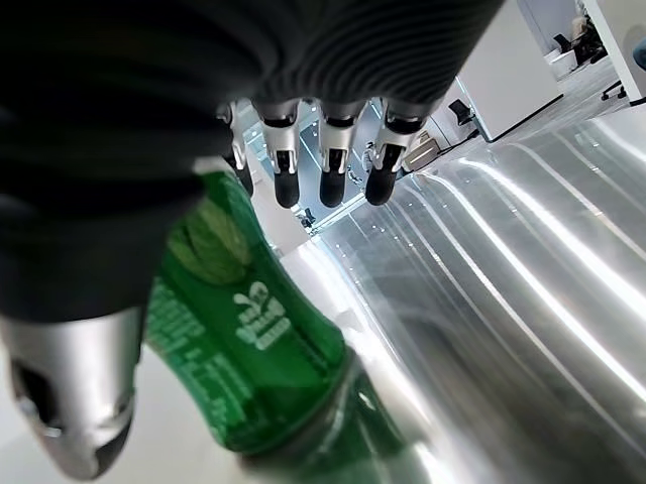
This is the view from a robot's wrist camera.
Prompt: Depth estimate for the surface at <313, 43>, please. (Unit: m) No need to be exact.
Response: ~0.06 m

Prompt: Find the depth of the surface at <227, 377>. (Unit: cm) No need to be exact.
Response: ~8 cm

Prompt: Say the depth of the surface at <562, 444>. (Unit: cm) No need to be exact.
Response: ~11 cm

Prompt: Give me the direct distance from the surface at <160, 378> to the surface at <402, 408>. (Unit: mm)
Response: ~98 mm

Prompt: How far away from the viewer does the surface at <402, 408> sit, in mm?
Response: ~124 mm

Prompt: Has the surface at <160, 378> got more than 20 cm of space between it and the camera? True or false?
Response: False

